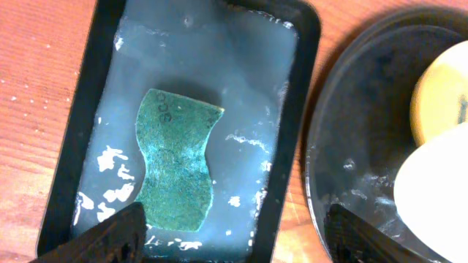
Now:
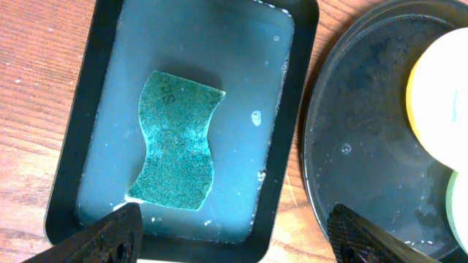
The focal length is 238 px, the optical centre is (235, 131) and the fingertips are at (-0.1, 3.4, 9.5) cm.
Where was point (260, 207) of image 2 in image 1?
[261, 227]
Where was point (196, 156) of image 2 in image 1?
[194, 175]
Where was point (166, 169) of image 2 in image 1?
[163, 190]
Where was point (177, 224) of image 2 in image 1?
[176, 247]
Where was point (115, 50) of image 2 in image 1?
[113, 68]
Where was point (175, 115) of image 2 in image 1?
[172, 134]
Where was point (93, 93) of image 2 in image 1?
[88, 112]
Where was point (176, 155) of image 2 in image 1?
[174, 175]
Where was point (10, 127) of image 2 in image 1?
[4, 145]
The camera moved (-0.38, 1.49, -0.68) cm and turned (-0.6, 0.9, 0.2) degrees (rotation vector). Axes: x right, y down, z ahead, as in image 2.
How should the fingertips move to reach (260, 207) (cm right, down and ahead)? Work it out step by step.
Match in image 1: (261, 227)
Lens distortion: small
Without the rotation = (261, 227) rotated by (0.6, -0.9, -0.2) degrees = (257, 224)
Shift in y = 224 - 207 = 17 px
Pixels from centre = 224 - 131 = 93 px
Depth = (focal length × move down - pixels from centre × move ahead) / shift = (238 × 1.49 - 93 × (-0.68)) / 17 = (354.62 - (-63.24)) / 17 = 417.86 / 17 = 24.6 cm
Right of the camera = (x - centre x) × depth / focal length = (260 - 235) × 24.6 / 238 = 2.6 cm
Down from the camera = (y - centre y) × depth / focal length = (207 - 131) × 24.6 / 238 = 7.9 cm
From the fingertips = (right, down, depth) - fingertips = (2.6, 7.9, 24.6) - (-0.1, 3.4, 9.5) = (2.7, 4.5, 15.1) cm
If I closed now, would that point be between the fingertips? no
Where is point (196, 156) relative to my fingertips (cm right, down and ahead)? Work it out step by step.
Match in image 1: (194, 175)
Lens distortion: small
Without the rotation = (194, 175) rotated by (0.6, -0.9, -0.2) degrees = (190, 173)
Shift in y = 173 - 156 = 17 px
Pixels from centre = 173 - 131 = 42 px
Depth = (focal length × move down - pixels from centre × move ahead) / shift = (238 × 1.49 - 42 × (-0.68)) / 17 = (354.62 - (-28.56)) / 17 = 383.18 / 17 = 22.5 cm
Right of the camera = (x - centre x) × depth / focal length = (196 - 235) × 22.5 / 238 = -3.7 cm
Down from the camera = (y - centre y) × depth / focal length = (156 - 131) × 22.5 / 238 = 2.4 cm
From the fingertips = (right, down, depth) - fingertips = (-3.7, 2.4, 22.5) - (-0.1, 3.4, 9.5) = (-3.6, -1.0, 13.0) cm
If I closed now, would that point be between the fingertips? no
